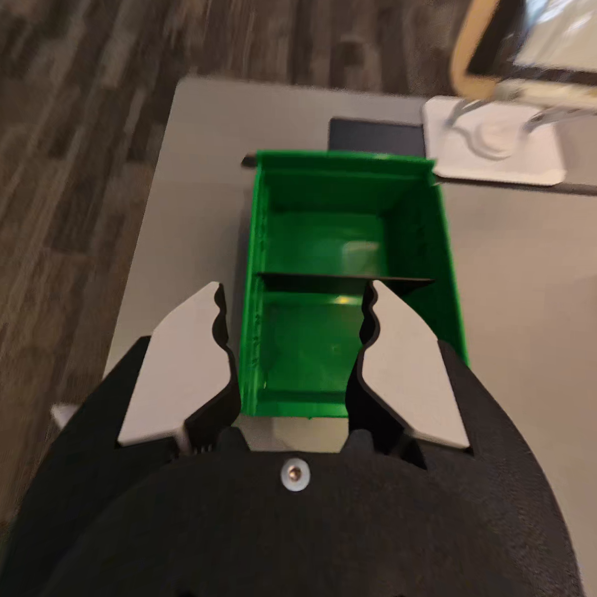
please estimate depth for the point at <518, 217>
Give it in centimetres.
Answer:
Roughly 39.7 cm.
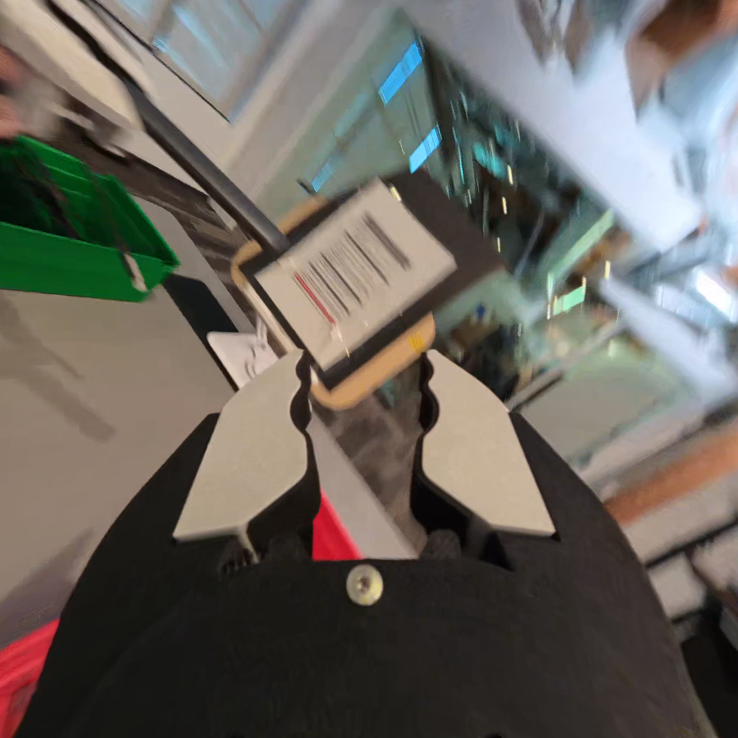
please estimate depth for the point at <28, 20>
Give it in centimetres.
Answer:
Roughly 14.1 cm.
